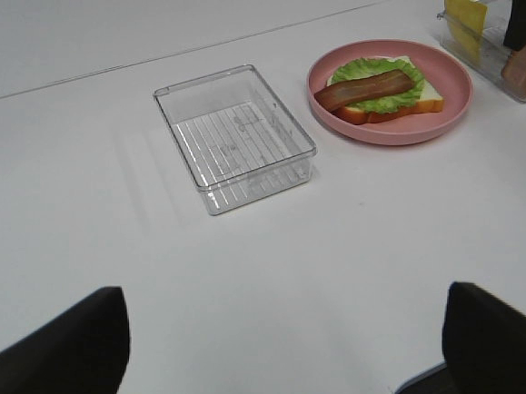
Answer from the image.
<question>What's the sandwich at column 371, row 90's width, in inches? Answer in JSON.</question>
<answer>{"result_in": 6.0}</answer>
